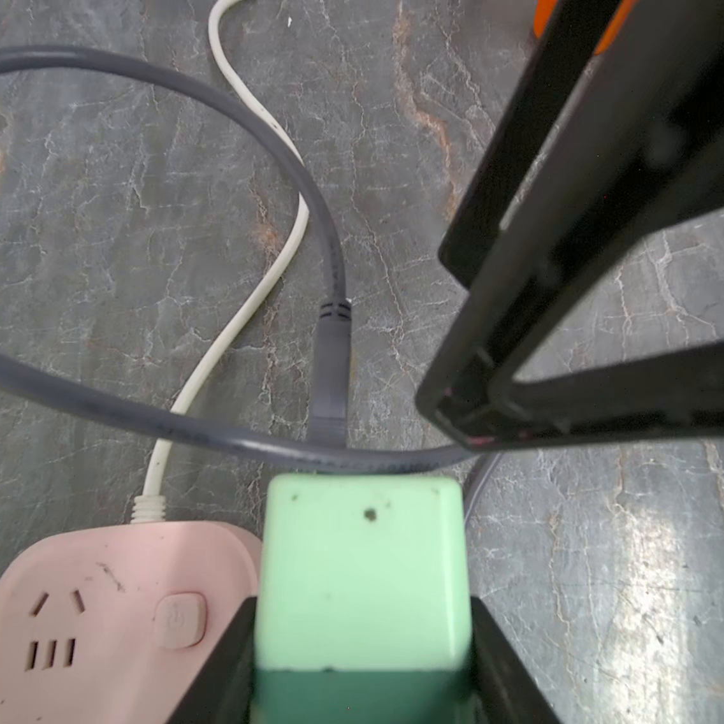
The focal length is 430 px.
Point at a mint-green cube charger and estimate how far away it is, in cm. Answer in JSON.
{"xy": [364, 622], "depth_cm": 7.4}
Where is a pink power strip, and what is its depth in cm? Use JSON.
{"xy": [113, 607], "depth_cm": 13.6}
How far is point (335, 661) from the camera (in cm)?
7.2
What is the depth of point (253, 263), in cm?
22.1
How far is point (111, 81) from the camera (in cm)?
27.5
